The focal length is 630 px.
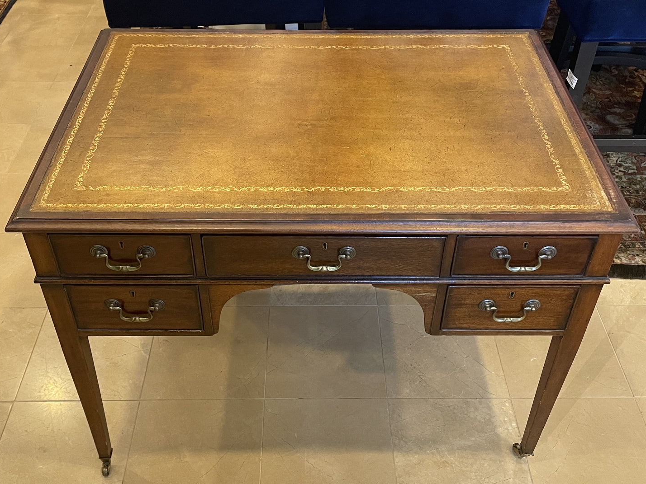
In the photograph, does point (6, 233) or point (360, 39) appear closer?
point (360, 39)

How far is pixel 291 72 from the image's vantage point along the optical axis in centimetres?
151

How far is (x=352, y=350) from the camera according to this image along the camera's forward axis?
1867 millimetres

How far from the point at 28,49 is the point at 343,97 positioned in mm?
2375

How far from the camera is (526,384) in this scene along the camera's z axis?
5.84ft

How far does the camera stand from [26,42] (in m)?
3.22

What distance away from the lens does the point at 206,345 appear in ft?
6.14

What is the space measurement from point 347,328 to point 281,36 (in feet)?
2.84

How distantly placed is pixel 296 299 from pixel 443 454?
2.16 ft

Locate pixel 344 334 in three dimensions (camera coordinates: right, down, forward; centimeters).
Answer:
(7, 28, 191)

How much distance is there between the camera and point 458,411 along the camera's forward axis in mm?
1715

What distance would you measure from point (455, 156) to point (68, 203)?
2.45 ft

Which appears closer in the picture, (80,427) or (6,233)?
(80,427)

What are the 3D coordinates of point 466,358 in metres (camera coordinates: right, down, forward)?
(0.42, 0.34, 1.85)

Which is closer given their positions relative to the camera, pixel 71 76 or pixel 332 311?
pixel 332 311

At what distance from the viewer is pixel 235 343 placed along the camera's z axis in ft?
6.17

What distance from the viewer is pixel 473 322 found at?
133 cm

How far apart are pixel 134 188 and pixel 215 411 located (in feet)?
2.50

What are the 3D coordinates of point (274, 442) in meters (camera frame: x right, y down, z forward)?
(-0.12, 0.52, 1.64)

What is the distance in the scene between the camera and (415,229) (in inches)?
44.5

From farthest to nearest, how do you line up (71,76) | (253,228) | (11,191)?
(71,76)
(11,191)
(253,228)

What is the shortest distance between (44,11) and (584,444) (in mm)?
3410

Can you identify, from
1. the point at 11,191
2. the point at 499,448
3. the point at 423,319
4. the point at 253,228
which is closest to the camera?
the point at 253,228
